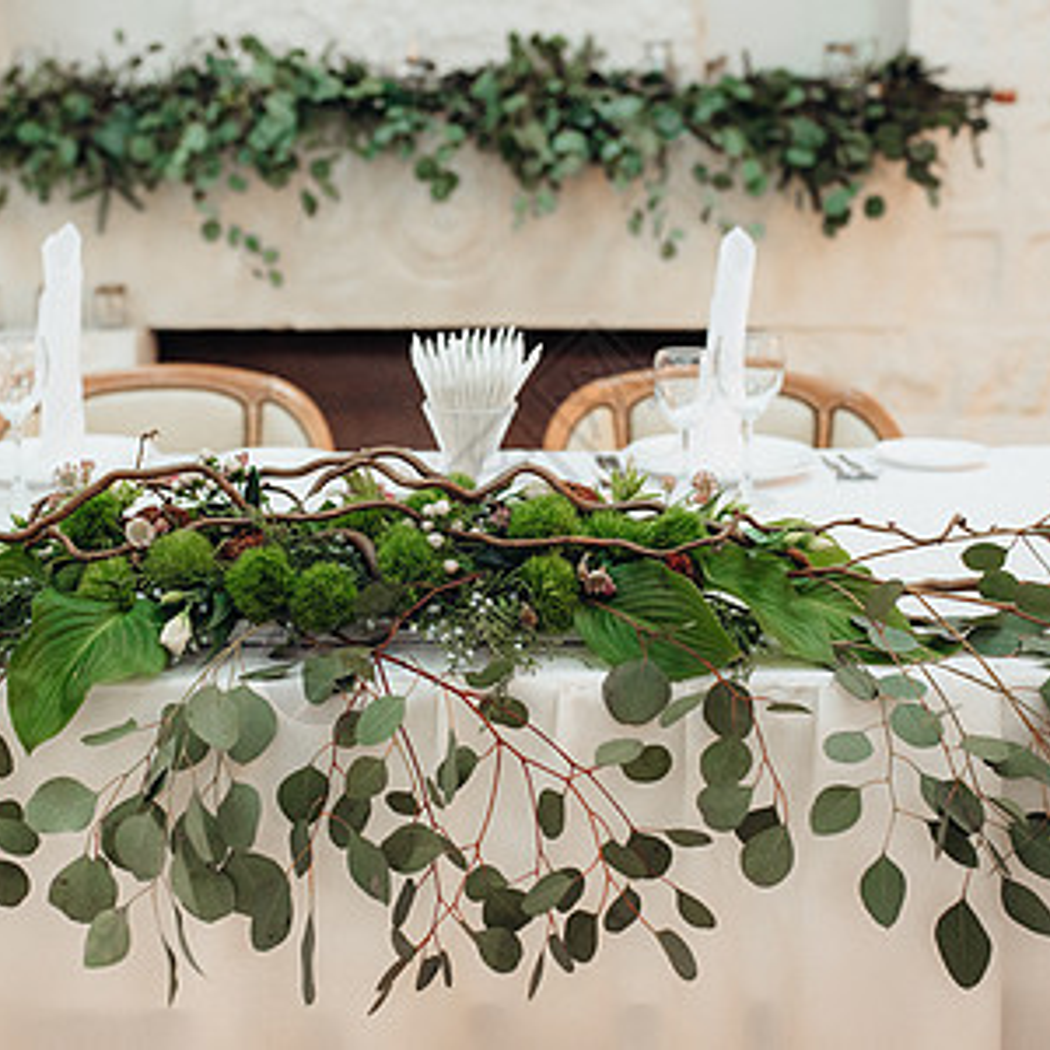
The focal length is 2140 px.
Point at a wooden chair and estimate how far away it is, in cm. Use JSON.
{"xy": [197, 407], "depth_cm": 312.3}
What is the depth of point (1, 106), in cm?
407.2
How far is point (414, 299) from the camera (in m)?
4.278
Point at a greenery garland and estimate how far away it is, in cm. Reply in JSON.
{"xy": [428, 131], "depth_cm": 416.5}
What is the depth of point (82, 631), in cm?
179.8
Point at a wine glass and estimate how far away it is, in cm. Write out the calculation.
Position in the image: (750, 393)
Edges: (743, 502), (757, 330)
Size in the image = sqrt((757 - 743)^2 + (502 - 330)^2) = 173 px
Physical size: about 19.2 cm
Depth = focal length * physical size / size in the image = 2140 * 19.2 / 173 = 237.5 cm
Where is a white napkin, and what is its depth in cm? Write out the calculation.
Position in the image: (61, 348)
Edges: (61, 460), (68, 225)
Size in the image = sqrt((68 - 61)^2 + (460 - 225)^2) = 235 px
Physical size: about 27.2 cm
Depth = focal length * physical size / size in the image = 2140 * 27.2 / 235 = 247.7 cm
